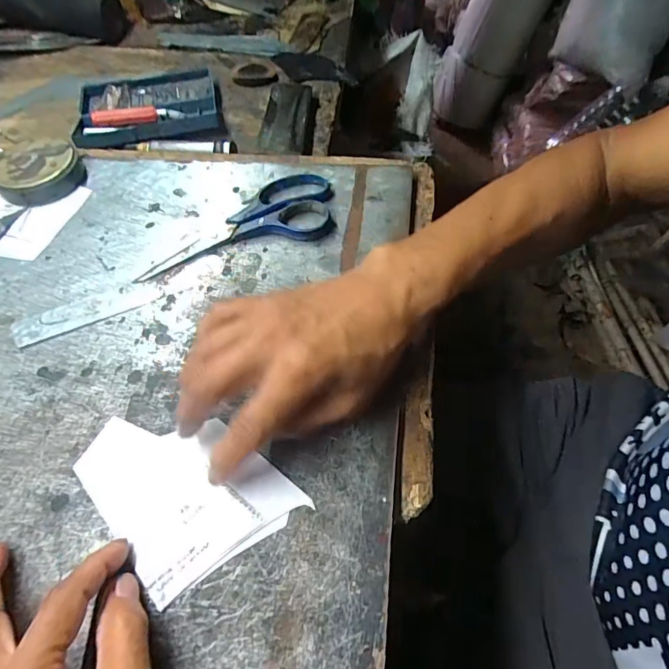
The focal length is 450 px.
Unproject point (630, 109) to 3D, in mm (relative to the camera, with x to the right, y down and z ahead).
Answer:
(902, -687, 1333)

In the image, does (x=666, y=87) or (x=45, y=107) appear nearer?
(x=45, y=107)

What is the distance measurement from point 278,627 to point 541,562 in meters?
0.310

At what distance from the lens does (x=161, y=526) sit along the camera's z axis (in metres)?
0.272

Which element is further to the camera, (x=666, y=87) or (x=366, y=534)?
(x=666, y=87)

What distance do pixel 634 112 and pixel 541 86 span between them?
37.3 cm

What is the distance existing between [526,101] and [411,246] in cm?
163.7

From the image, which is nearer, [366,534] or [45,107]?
[366,534]

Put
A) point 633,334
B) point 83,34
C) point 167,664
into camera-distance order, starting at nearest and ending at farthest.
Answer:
point 167,664 → point 83,34 → point 633,334

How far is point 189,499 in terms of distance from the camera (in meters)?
0.278

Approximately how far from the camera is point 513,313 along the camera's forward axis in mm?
1450

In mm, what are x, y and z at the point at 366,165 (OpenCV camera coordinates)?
(31, -160, 419)

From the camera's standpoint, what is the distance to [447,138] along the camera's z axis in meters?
2.008

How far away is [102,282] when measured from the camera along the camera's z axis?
37.0cm

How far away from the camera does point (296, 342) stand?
0.239m

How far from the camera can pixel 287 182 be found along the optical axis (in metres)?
0.407

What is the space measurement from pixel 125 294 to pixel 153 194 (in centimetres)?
11.6

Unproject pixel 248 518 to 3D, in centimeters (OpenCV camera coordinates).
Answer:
(-5.0, 10.6, 27.2)

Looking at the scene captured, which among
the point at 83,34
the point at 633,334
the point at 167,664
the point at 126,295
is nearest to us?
the point at 167,664

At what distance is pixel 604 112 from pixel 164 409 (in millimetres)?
1568

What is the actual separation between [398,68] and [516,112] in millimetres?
1024

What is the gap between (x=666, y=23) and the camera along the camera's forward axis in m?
1.388

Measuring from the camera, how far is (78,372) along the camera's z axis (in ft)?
1.074
